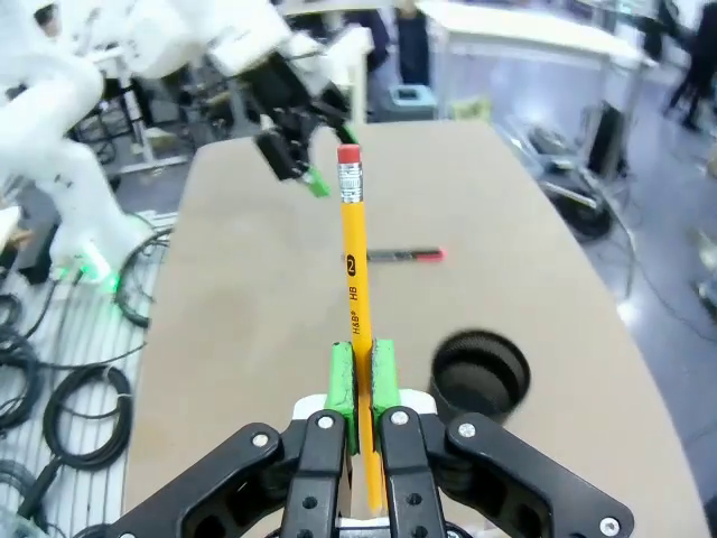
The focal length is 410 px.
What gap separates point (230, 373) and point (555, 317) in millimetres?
382

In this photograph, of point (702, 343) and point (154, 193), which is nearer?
point (702, 343)

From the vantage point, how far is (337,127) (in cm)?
47.5

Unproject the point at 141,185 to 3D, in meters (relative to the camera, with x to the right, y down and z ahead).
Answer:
(-1.361, -0.581, 2.242)

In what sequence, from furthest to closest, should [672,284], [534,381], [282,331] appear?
[672,284]
[282,331]
[534,381]

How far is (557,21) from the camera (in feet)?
5.63

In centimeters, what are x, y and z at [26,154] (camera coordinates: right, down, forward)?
(-50.3, -18.8, 44.2)

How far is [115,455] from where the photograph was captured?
0.47 metres

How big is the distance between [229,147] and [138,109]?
1875 mm

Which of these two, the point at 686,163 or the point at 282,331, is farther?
the point at 686,163

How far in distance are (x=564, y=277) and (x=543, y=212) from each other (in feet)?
0.45

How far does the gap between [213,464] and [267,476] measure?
14mm

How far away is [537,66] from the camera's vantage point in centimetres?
321.9

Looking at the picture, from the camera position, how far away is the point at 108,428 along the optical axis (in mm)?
496

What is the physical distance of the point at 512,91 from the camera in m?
2.77

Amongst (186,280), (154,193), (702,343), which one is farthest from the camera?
(154,193)

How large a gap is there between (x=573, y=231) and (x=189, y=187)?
1768mm

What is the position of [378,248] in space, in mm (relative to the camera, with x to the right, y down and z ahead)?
(24, -40, 534)

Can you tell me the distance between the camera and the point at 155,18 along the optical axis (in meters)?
0.31

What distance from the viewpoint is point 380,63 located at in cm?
308.0

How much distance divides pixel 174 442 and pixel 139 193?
7.453ft

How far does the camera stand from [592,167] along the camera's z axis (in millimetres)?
2006

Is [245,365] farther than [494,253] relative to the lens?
No
